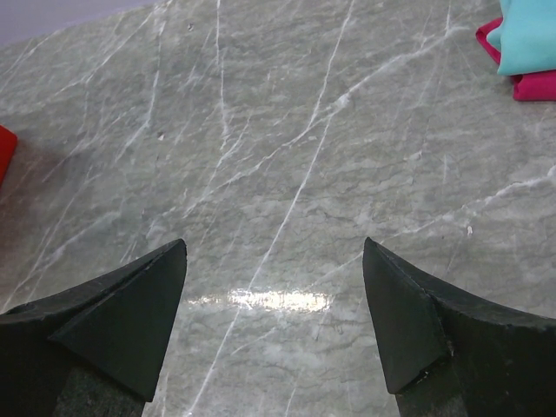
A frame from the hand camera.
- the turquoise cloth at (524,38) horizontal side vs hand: right
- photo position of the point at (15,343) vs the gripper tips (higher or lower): lower
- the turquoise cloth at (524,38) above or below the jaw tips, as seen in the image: above
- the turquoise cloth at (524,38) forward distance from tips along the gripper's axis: 20.4 cm
